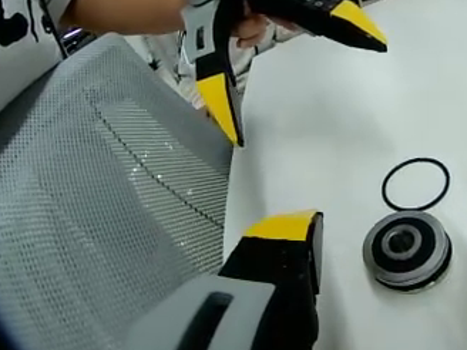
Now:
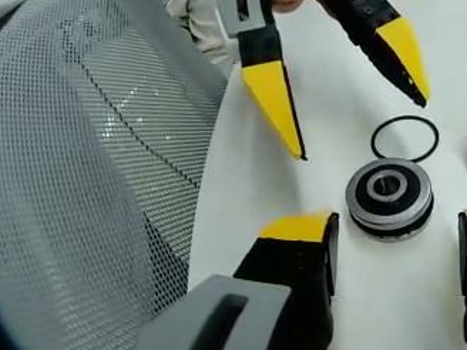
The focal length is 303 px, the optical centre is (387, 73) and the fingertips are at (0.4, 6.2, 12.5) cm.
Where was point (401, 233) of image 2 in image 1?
[421, 286]
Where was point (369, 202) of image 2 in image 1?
[386, 260]
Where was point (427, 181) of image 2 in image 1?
[441, 229]
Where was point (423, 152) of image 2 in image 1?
[435, 196]
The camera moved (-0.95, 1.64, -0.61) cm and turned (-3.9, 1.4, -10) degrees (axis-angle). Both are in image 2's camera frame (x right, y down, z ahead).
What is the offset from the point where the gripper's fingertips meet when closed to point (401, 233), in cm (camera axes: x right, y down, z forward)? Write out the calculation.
Same point in image 1: (421, 286)
Lens distortion: too large to triangulate
Estimated depth: about 12.8 cm
Right of the camera: about 0.7 cm
Down from the camera: about 7.5 cm
From the fingertips = (right, down, depth) - fingertips = (0.7, 7.5, 12.8) - (0.4, 6.2, 12.5) = (0.3, 1.3, 0.3) cm
Between the fingers? maybe
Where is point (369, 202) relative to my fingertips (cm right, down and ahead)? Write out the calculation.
Same point in image 1: (386, 260)
Lens distortion: too large to triangulate
Estimated depth: about 13.3 cm
Right of the camera: about -0.8 cm
Down from the camera: about 6.1 cm
From the fingertips = (right, down, depth) - fingertips = (-0.8, 6.1, 13.3) - (0.4, 6.2, 12.5) = (-1.2, -0.1, 0.8) cm
Between the fingers? maybe
